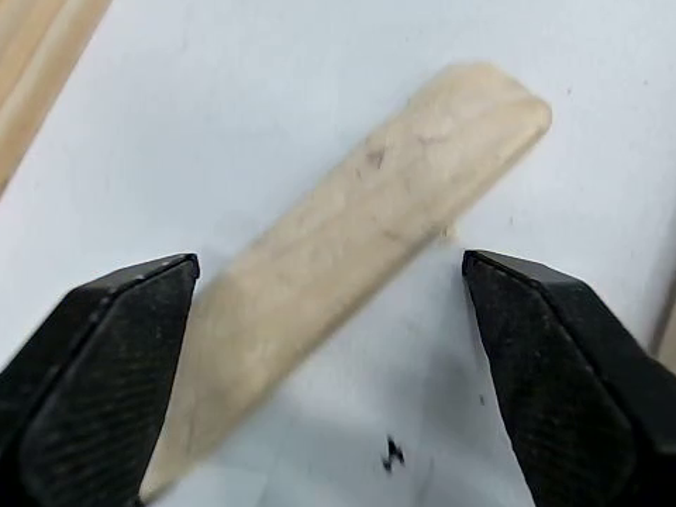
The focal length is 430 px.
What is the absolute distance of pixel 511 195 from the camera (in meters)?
0.10

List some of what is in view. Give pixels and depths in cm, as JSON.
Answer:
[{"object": "short crossbar", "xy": [359, 238], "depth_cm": 10.0}]

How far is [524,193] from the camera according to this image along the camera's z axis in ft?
0.33

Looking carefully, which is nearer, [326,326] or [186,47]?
[326,326]

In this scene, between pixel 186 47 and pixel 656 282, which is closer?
pixel 656 282

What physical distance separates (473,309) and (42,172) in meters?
0.14

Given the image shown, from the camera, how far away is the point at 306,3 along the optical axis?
0.418 ft

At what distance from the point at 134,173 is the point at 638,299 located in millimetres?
133

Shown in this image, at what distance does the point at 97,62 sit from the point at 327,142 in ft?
0.29

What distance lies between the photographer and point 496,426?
0.295ft

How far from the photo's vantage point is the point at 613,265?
95 mm

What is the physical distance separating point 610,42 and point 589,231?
0.05 meters

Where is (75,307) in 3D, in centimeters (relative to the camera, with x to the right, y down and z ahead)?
(-4.0, 0.8, 6.4)

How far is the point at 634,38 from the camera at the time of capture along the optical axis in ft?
0.35

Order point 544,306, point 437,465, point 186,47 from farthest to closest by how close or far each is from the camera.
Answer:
1. point 186,47
2. point 437,465
3. point 544,306

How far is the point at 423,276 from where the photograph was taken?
101 millimetres

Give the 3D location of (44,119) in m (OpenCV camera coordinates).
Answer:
(-0.098, -0.045, 0.139)

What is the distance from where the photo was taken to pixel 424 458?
0.297 feet
